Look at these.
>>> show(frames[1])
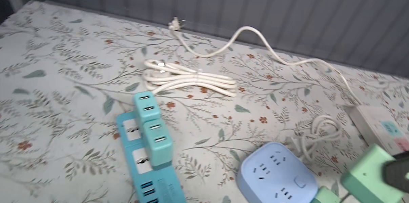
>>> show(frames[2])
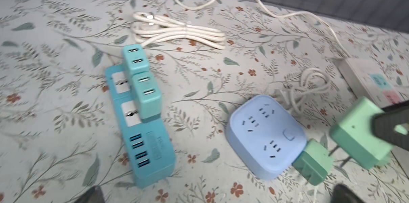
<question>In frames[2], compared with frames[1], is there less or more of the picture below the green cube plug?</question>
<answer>more</answer>
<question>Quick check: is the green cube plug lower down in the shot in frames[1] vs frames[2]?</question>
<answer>yes</answer>
